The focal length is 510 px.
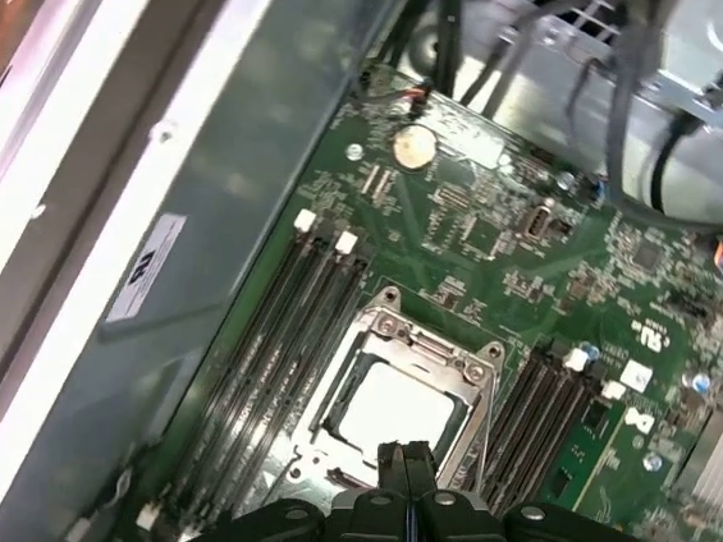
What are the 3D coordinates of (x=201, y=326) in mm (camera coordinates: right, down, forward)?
(-66, 23, 213)

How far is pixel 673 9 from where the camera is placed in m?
0.158

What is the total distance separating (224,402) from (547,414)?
0.150m

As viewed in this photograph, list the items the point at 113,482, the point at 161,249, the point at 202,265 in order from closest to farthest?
the point at 161,249, the point at 202,265, the point at 113,482

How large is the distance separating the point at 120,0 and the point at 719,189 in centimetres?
32.0

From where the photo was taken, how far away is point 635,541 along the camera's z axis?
0.318ft

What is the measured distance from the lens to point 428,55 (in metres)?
0.252

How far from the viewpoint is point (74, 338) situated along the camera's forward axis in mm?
88

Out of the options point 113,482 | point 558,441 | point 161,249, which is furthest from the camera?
point 558,441

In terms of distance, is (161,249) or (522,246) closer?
(161,249)

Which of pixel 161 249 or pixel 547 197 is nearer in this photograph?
pixel 161 249

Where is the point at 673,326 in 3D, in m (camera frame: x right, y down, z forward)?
(0.150, 0.027, 0.239)

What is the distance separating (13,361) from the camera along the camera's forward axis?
88 mm

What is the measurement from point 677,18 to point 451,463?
198mm

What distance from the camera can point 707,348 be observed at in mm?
239

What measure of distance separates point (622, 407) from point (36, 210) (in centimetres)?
22.1

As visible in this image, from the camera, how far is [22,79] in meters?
0.258

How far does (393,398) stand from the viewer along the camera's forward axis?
0.757 feet

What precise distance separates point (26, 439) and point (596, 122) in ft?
0.859

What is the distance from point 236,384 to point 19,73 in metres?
0.193

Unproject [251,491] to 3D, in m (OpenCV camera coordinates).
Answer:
(-0.051, 0.103, 0.239)

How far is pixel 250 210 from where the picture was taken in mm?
195

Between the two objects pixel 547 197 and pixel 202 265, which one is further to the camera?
pixel 547 197
